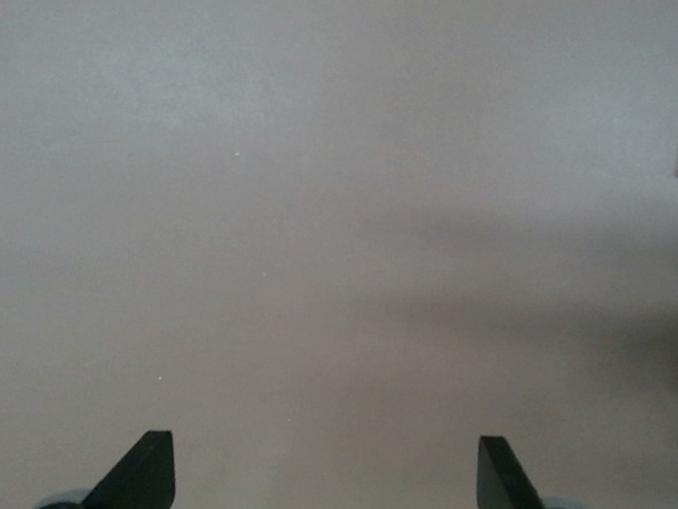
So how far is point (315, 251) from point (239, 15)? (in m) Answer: Around 0.263 m, point to point.
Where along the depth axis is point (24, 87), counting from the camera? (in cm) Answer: Its depth is about 56.4 cm.
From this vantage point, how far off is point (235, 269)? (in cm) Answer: The depth is 60.3 cm.
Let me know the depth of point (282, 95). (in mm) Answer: About 564 mm.
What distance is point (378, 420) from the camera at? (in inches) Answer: Estimated at 25.2 in.
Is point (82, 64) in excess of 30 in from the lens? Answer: no
